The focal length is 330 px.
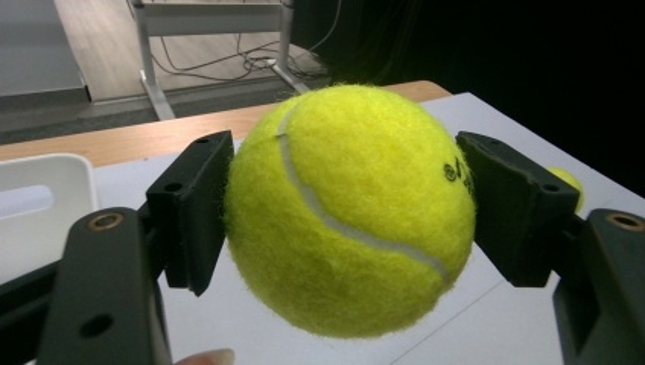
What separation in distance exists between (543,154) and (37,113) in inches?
73.27

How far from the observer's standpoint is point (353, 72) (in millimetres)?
1918

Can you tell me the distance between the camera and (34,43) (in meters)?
1.350

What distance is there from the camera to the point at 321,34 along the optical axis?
6.516 ft

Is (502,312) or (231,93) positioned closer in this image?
(502,312)

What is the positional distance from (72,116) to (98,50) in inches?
28.58

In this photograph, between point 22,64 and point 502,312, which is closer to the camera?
point 502,312

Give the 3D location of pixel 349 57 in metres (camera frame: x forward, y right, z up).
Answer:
(1.894, 0.153, 0.722)

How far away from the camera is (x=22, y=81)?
140.0 cm

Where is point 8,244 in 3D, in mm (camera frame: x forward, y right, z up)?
(228, -218, -43)

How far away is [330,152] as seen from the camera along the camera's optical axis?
2.39 inches

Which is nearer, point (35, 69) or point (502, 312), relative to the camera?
point (502, 312)

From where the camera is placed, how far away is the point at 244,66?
2163 mm

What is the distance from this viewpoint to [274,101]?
1.901m

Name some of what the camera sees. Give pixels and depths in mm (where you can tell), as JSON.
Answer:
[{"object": "tray", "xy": [37, 206]}, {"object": "ball", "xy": [350, 209], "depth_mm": 59}]

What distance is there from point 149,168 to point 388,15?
155.2 centimetres

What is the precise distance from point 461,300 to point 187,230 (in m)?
0.292

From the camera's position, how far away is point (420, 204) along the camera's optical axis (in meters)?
0.061
